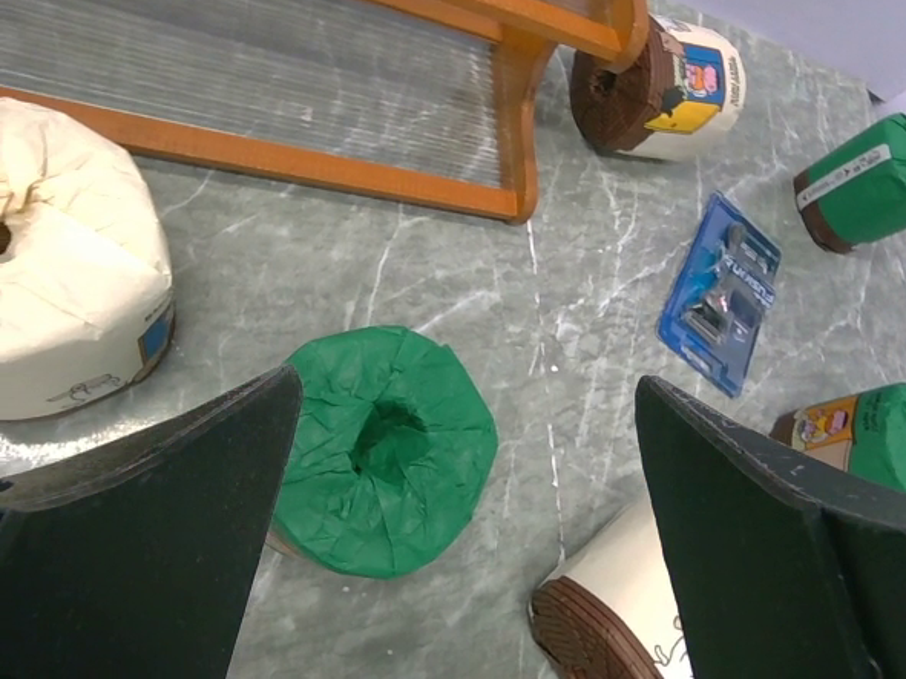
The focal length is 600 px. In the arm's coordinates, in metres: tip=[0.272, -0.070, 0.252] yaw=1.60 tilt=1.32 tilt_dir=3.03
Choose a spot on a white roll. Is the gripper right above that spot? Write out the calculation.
White roll: at (86, 299)
Going straight down, the gripper lands at: (337, 461)
Offset right in the picture ≈ -0.105 m
Offset up in the picture ≈ 0.052 m
Picture right, in the arm's axes = (cos(yaw), sin(yaw)) = (cos(1.60), sin(1.60)) = (-0.029, 1.000)
Picture up, in the arm's axes = (-sin(yaw), cos(yaw)) = (-1.000, -0.029)
Move = offset right · picture right + offset up · picture up = -0.105 · (-0.029, 1.000) + 0.052 · (-1.000, -0.029) = (-0.049, -0.107) m
New position = tip + move = (0.272, -0.070) + (-0.049, -0.107) = (0.223, -0.177) m
Length of the move = √((-0.049)² + (-0.107)²) = 0.118 m
Lined up (within 0.02 m)? 0.118 ≥ 0.02, so no
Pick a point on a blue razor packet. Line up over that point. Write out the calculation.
Blue razor packet: at (721, 302)
Going straight down, the gripper lands at: (337, 461)
Offset right in the picture ≈ 0.348 m
Offset up in the picture ≈ 0.182 m
Picture right, in the arm's axes = (cos(yaw), sin(yaw)) = (cos(1.60), sin(1.60)) = (-0.029, 1.000)
Picture up, in the arm's axes = (-sin(yaw), cos(yaw)) = (-1.000, -0.029)
Move = offset right · picture right + offset up · picture up = 0.348 · (-0.029, 1.000) + 0.182 · (-1.000, -0.029) = (-0.192, 0.343) m
New position = tip + move = (0.272, -0.070) + (-0.192, 0.343) = (0.080, 0.273) m
Length of the move = √((-0.192)² + 0.343²) = 0.393 m
Lined up to begin with (within 0.02 m)? 0.393 ≥ 0.02, so no
